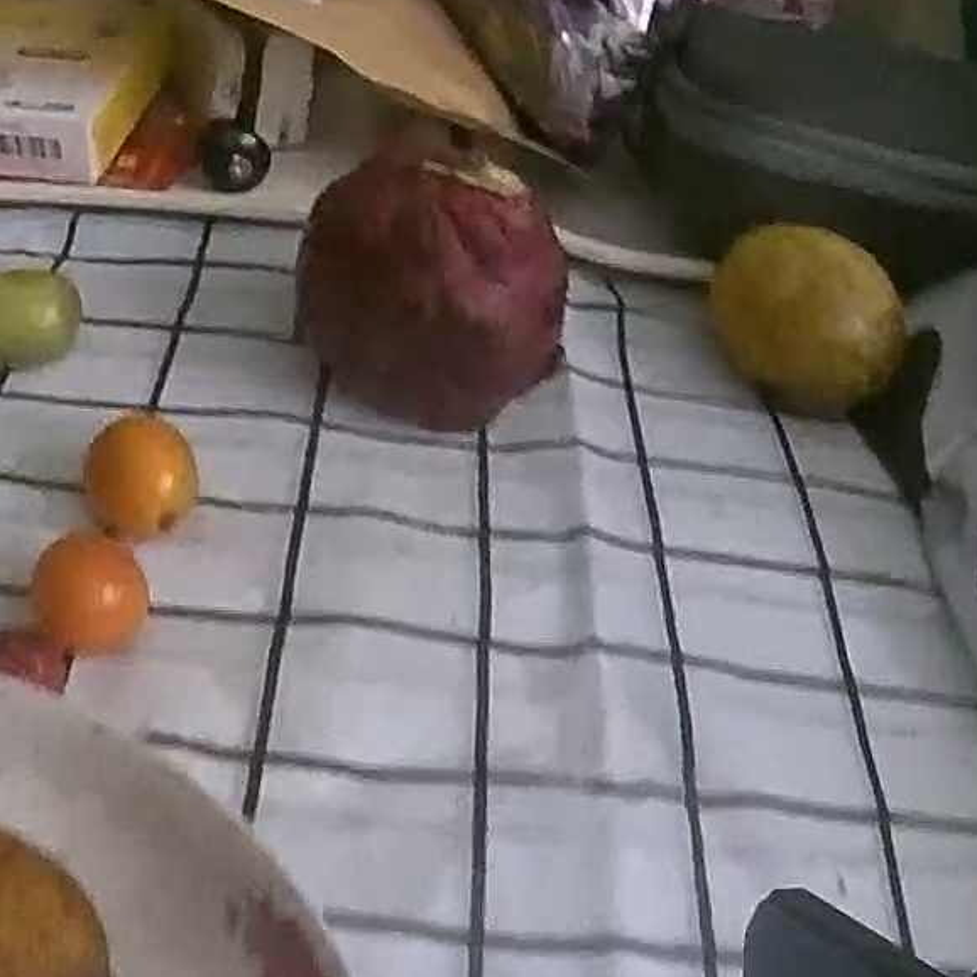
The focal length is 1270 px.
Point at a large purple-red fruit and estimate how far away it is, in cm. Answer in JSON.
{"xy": [431, 296], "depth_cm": 31.5}
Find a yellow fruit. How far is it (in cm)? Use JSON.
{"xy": [808, 316], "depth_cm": 35.0}
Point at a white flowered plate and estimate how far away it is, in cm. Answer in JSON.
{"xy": [217, 938], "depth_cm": 20.8}
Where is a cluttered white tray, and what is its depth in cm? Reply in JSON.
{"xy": [81, 186], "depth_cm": 41.1}
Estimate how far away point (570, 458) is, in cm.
34.6
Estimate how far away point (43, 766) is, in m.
0.225
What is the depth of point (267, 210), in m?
0.415
